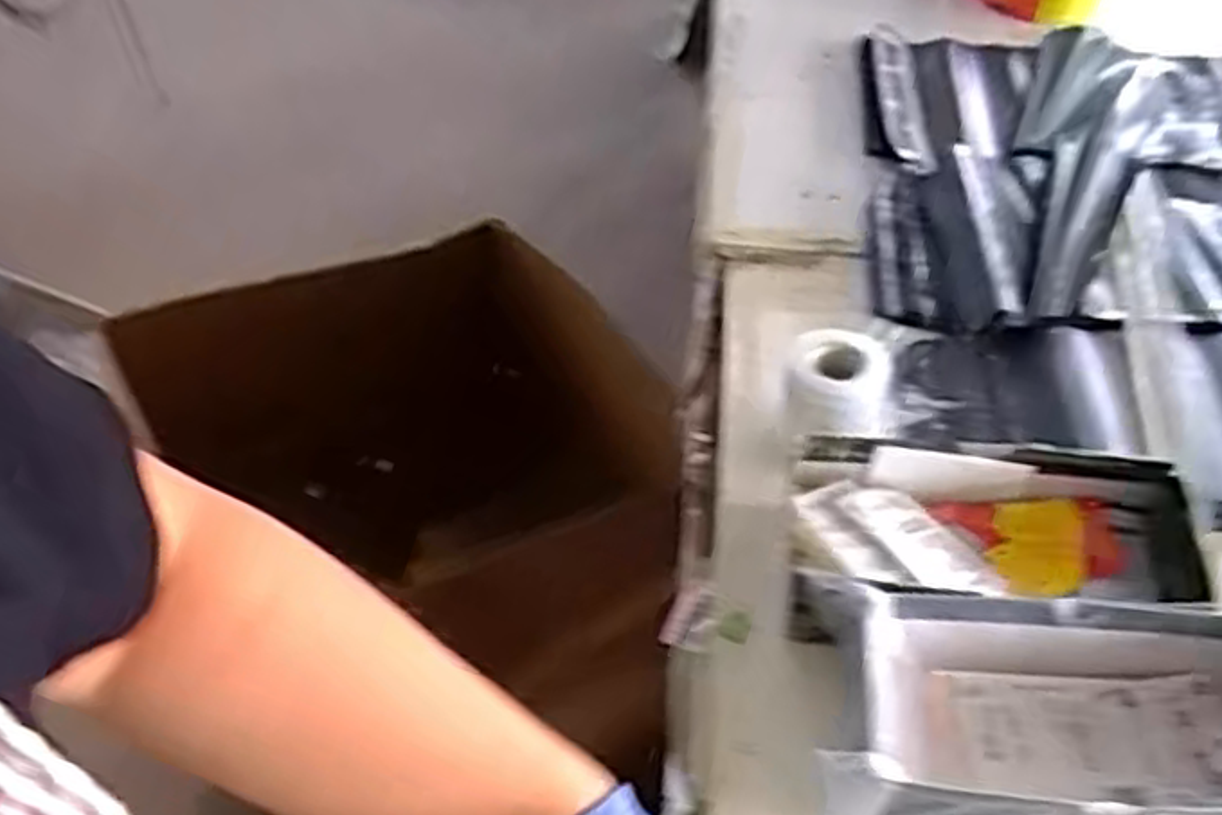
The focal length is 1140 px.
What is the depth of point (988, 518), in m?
0.608
